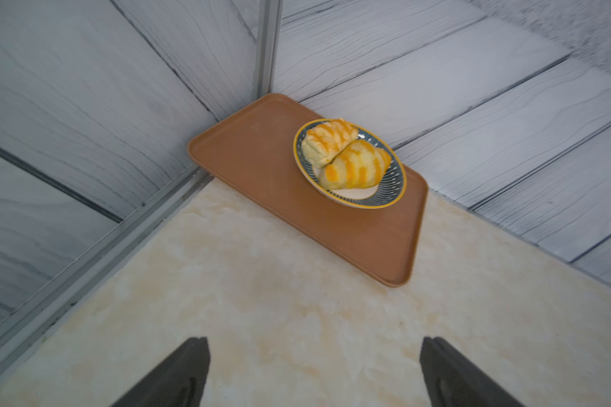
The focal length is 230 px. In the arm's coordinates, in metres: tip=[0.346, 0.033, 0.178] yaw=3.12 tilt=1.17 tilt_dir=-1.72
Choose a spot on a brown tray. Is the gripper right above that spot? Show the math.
Brown tray: pixel (256, 164)
Going straight down, the gripper lands at: (257, 383)
Offset right in the picture ≈ -0.041 m
Offset up in the picture ≈ 0.262 m
Picture right, in the arm's axes = (cos(yaw), sin(yaw)) = (cos(3.12), sin(3.12)) = (-1.000, 0.022)
Picture up, in the arm's axes = (-sin(yaw), cos(yaw)) = (-0.022, -1.000)
Move = offset right · picture right + offset up · picture up = -0.041 · (-1.000, 0.022) + 0.262 · (-0.022, -1.000) = (0.035, -0.263) m
New position = tip + move = (0.346, 0.033) + (0.035, -0.263) = (0.381, -0.230) m
Distance to move = √(0.035² + (-0.263)²) = 0.265 m
Lined up (within 0.02 m)? 0.265 ≥ 0.02, so no
